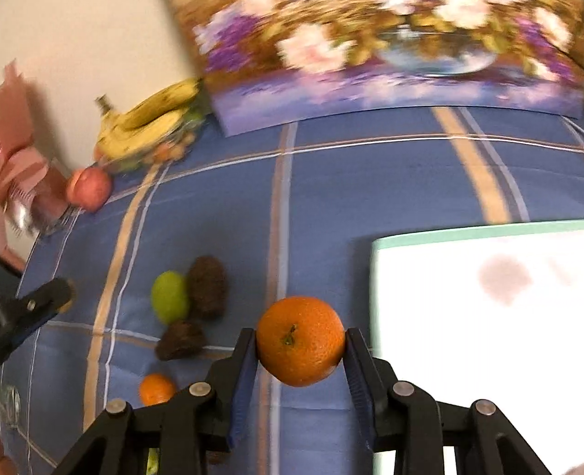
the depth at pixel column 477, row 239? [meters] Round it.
about 0.19 meters
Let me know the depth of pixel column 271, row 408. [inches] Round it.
about 7 inches
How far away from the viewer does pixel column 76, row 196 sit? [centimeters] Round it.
about 39 centimeters
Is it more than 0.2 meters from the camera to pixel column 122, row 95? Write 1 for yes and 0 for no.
1
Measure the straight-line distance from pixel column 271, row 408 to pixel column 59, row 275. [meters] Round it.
about 0.44 meters
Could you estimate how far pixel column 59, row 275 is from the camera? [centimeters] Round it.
about 37 centimeters
